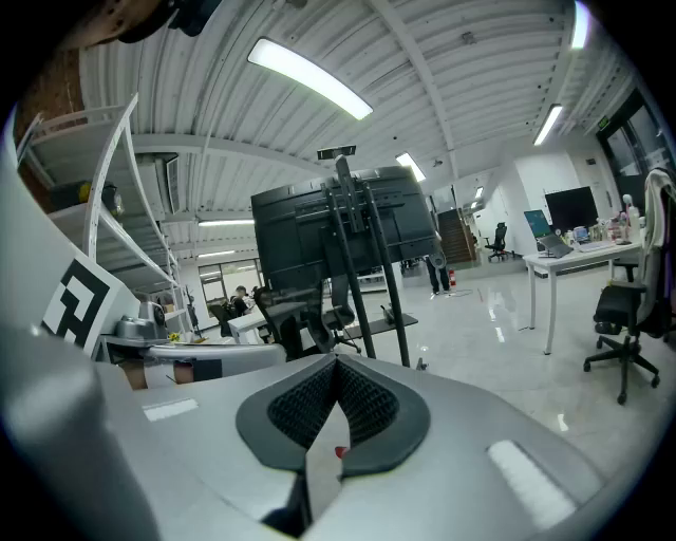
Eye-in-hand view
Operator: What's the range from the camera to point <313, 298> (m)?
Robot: 1.192 metres
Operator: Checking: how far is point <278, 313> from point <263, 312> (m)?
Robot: 0.103 metres
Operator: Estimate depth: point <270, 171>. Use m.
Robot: 2.285 metres
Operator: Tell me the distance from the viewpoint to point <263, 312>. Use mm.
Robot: 1007 millimetres
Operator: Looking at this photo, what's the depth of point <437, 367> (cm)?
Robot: 112.0 centimetres
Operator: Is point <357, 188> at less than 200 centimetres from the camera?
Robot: yes
